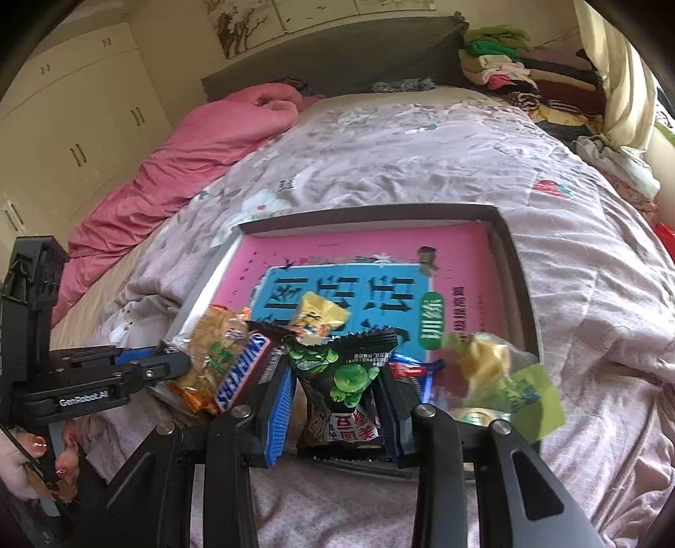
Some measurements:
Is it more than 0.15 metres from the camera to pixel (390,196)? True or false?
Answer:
True.
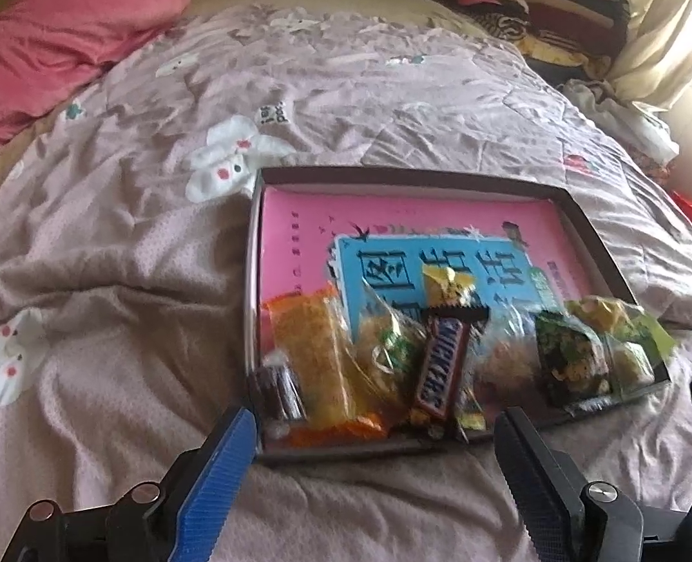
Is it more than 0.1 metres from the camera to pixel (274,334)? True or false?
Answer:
True.
